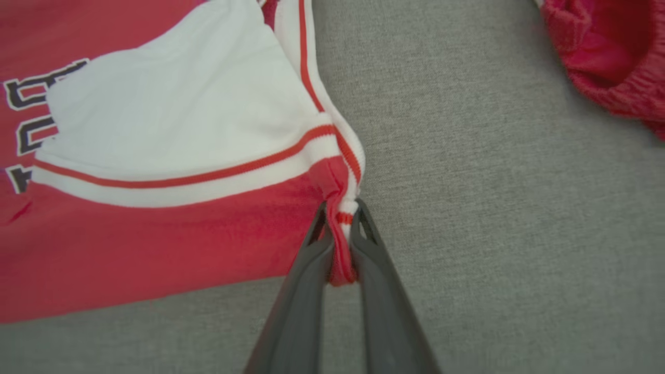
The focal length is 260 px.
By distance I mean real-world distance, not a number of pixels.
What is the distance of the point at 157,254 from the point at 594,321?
0.21m

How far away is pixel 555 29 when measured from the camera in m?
0.12

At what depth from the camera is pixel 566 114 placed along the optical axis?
0.13m

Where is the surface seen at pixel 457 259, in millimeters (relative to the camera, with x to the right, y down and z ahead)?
(61, 36, 121)

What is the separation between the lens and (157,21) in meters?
0.14

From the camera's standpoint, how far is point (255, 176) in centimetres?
12.5

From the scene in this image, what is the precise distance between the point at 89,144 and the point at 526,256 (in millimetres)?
229

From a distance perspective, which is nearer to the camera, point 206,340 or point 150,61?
point 206,340

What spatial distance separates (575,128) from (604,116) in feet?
0.07

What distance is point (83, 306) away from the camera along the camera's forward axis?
0.12m

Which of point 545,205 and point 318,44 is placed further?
point 318,44

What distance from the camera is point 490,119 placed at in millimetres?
134

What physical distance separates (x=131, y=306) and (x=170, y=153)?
7.8 centimetres

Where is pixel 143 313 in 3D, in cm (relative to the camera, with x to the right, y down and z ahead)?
(-9.1, 6.3, 12.3)

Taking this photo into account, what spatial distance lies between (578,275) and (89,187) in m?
0.25

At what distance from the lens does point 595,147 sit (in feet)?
0.42

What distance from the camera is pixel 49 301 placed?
0.404ft

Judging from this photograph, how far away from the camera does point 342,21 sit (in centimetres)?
15.3

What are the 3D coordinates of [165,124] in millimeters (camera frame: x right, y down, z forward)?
(-85, -31, 132)

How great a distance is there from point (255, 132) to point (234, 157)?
16 millimetres

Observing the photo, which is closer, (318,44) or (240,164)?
(240,164)
